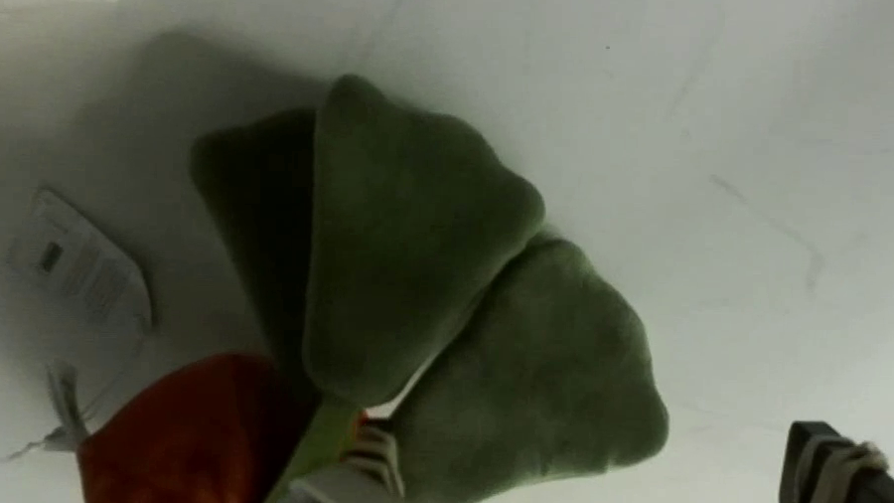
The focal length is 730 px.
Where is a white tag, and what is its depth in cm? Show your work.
Pixel: (65, 256)
Edges: (24, 223), (152, 314)
Apparent size = sqrt((152 - 24)**2 + (314 - 223)**2) = 157 px
Actual size ~ 5.3 cm
Distance from the camera = focal length * actual size / apparent size = 730 * 5.3 / 157 = 24.6 cm
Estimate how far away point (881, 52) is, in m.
0.178
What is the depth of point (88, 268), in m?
0.242
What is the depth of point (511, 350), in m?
0.174
